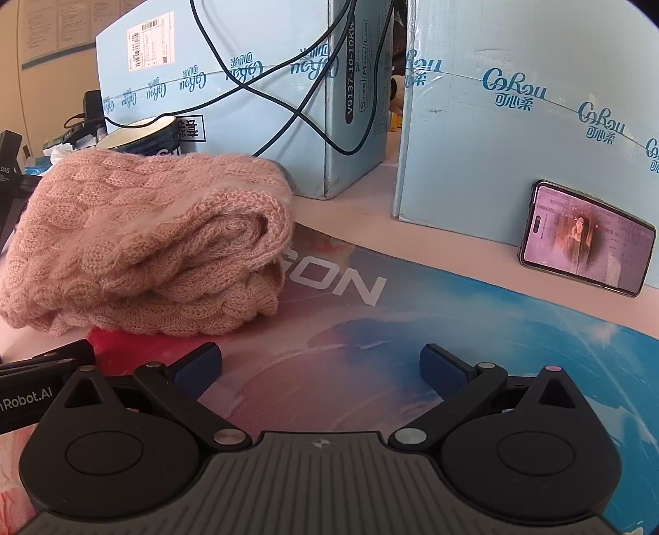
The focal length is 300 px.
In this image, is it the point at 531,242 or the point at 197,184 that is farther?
the point at 531,242

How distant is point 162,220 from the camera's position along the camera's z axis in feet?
0.40

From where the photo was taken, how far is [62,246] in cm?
12.6

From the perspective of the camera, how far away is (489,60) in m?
0.16

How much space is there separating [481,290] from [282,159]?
0.22 metres

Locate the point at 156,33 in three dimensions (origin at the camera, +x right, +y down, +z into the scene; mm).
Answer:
(-215, -319, 269)

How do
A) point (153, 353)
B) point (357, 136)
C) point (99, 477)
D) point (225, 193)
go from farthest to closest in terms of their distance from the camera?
point (357, 136), point (153, 353), point (225, 193), point (99, 477)

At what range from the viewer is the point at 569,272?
8.13 inches

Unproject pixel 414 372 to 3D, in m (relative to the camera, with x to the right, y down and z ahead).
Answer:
(0.049, 0.050, 0.147)

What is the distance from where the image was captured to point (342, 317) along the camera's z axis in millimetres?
178

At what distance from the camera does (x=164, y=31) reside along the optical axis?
0.26 metres

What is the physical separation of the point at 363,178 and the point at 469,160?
15.9cm

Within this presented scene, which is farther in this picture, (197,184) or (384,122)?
(384,122)

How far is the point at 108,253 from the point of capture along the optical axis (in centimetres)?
11.1

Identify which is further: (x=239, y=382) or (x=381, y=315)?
(x=381, y=315)

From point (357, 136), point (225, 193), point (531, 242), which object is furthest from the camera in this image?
point (357, 136)

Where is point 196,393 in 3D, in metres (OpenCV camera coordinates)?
(-0.046, 0.045, 0.104)

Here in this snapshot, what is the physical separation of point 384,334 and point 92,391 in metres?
0.14

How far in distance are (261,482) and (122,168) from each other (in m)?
0.21

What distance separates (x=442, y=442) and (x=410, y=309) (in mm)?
134

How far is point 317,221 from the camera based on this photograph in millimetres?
272

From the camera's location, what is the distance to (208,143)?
1.108 feet

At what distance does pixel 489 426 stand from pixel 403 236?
21.2cm
